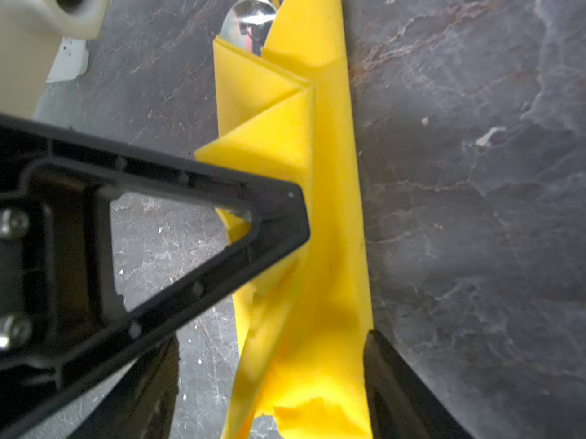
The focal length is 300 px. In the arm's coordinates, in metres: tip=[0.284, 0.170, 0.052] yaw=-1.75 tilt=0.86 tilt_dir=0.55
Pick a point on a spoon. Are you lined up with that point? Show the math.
Spoon: pixel (248, 19)
Where the gripper would land if lowered straight down: (311, 328)
Error right in the picture: about -0.033 m
Error up in the picture: about 0.135 m
Picture right, in the arm's axes = (cos(yaw), sin(yaw)) = (cos(-1.75), sin(-1.75)) = (-0.178, -0.984)
Picture up, in the arm's axes = (-sin(yaw), cos(yaw)) = (0.984, -0.178)
Move = error right * picture right + error up * picture up = -0.033 * (-0.178, -0.984) + 0.135 * (0.984, -0.178) = (0.139, 0.008) m
Target = tip + move = (0.284, 0.170) + (0.139, 0.008) = (0.423, 0.178) m
Distance to move = sqrt(0.139^2 + 0.008^2) = 0.139 m
Lined up (within 0.02 m)? 0.139 >= 0.02, so no
